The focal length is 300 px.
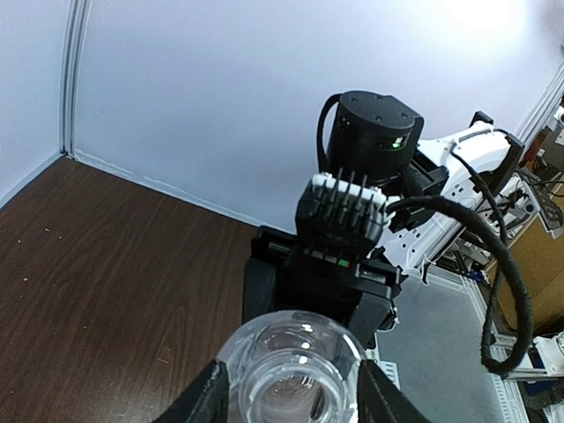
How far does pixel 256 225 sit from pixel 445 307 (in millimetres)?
547

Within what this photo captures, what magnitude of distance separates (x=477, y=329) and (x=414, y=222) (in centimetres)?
65.7

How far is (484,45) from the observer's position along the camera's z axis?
1.428 feet

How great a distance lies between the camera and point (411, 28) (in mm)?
442

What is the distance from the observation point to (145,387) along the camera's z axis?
1.048ft

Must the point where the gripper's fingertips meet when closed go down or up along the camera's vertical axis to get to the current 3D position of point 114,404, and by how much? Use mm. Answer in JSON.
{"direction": "down", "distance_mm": 182}

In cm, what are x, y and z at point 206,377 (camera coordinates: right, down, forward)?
(-2.5, 4.7, 7.7)

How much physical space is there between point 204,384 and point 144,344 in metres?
0.368

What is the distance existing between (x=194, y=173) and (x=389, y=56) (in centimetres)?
48.3

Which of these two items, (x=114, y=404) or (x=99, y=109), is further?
(x=99, y=109)

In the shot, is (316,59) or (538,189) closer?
(316,59)

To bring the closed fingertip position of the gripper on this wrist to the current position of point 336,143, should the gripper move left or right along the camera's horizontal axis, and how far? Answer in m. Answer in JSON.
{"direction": "right", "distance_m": 0.031}

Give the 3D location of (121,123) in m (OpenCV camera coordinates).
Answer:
(-0.387, -0.222, 0.581)

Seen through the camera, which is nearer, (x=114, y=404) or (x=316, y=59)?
(x=114, y=404)

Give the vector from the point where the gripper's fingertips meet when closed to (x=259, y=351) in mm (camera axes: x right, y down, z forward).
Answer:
(-12, -6, 6)

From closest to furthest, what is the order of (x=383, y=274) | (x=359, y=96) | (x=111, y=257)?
(x=383, y=274) < (x=359, y=96) < (x=111, y=257)

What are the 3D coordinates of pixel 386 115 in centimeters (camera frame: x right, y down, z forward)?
(6.7, -7.3, 18.9)

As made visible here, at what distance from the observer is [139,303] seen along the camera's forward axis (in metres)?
0.408

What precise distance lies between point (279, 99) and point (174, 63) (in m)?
0.227

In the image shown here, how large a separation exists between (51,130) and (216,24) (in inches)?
17.92

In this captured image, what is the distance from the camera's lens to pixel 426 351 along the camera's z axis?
0.558 m

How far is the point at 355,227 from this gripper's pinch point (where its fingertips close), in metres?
0.060

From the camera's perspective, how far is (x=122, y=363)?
1.076 ft

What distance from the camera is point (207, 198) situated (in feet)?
2.274

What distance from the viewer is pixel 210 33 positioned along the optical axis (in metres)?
0.470

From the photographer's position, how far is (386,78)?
0.506 metres

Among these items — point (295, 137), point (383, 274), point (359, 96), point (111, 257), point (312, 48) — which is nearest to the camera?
point (383, 274)
